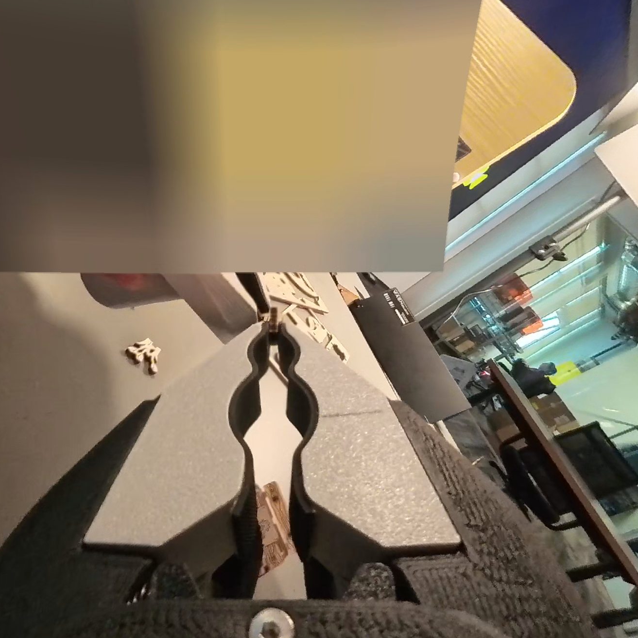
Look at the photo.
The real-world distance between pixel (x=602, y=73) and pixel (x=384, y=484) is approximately 2525 mm.
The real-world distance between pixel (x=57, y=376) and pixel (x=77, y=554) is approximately 128 mm.
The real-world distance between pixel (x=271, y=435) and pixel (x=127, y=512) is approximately 200 mm.
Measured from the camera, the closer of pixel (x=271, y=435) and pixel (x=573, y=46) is pixel (x=271, y=435).
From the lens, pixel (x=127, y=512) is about 63 mm away.
